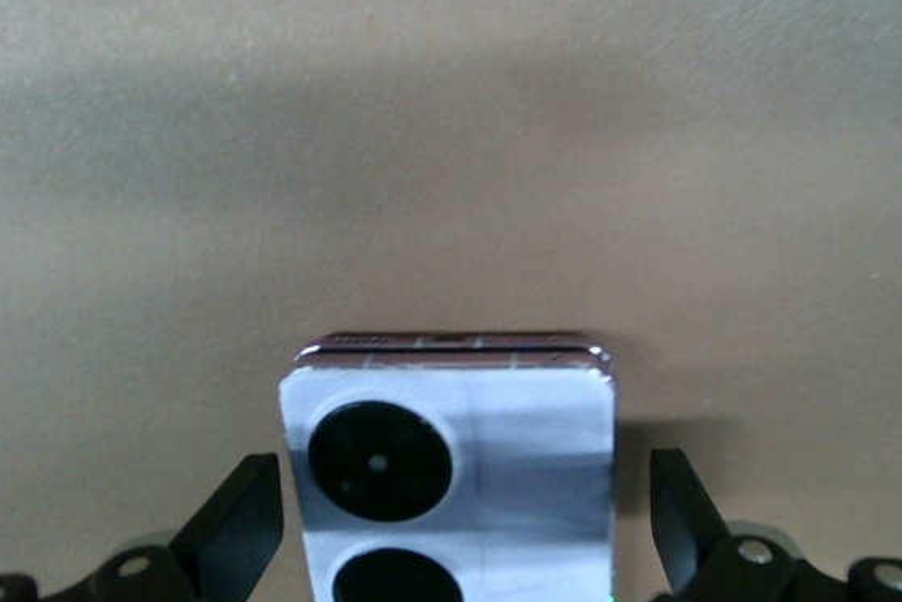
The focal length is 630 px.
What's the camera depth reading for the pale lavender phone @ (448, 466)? 135 millimeters
